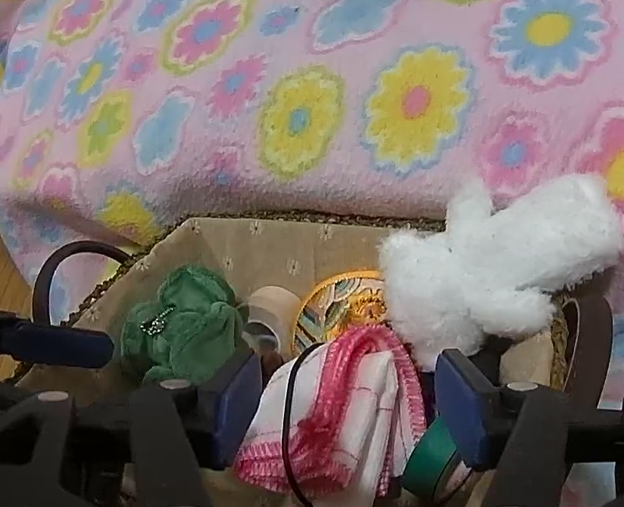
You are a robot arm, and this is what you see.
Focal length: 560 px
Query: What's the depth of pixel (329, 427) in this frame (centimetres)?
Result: From the lens, pixel (329, 427) is about 21.4 cm away.
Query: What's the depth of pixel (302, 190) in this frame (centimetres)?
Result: From the lens, pixel (302, 190) is about 30.2 cm away.
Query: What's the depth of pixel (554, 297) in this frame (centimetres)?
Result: From the lens, pixel (554, 297) is about 21.5 cm away.
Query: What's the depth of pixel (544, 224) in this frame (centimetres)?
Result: From the lens, pixel (544, 224) is about 22.1 cm away.
